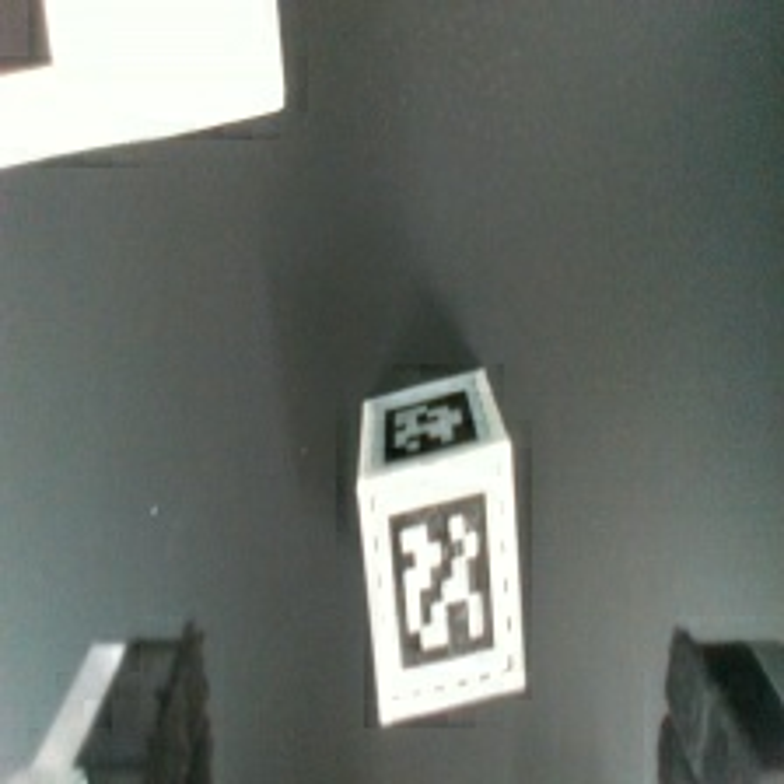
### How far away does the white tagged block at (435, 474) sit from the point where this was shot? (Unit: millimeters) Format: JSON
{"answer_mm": 109}

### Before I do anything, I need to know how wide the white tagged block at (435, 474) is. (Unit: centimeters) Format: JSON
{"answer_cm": 3.0}

